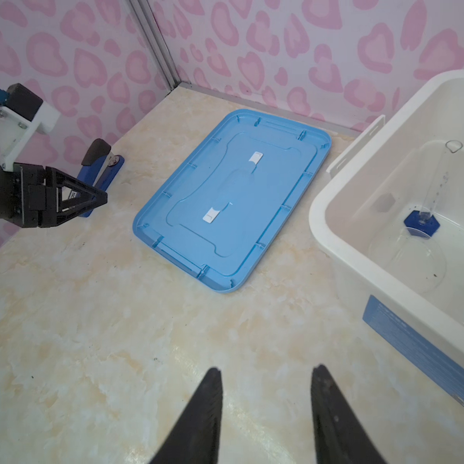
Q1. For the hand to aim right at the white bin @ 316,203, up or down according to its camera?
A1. Up.

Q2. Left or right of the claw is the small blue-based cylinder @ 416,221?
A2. Right for the small blue-based cylinder @ 416,221.

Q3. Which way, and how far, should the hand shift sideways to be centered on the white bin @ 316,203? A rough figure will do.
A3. 45 millimetres to the right, roughly.

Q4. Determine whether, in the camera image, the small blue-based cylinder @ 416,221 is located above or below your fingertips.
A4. In the camera image, the small blue-based cylinder @ 416,221 is above the fingertips.

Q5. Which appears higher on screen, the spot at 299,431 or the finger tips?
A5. In the 2D image, the finger tips appear higher than the spot at 299,431.

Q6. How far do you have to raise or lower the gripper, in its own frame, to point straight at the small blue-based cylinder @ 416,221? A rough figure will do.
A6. You'd move 65 millimetres down.

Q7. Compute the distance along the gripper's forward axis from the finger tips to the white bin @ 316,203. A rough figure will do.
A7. 139 millimetres in the pointing direction.

